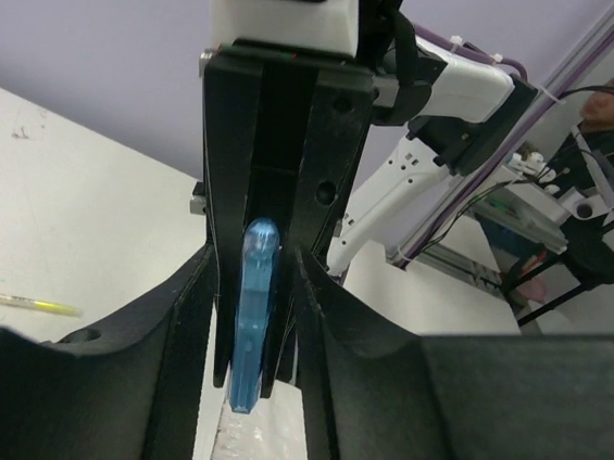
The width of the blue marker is 1.2 centimeters.
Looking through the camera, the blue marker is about 14.3 centimeters away.
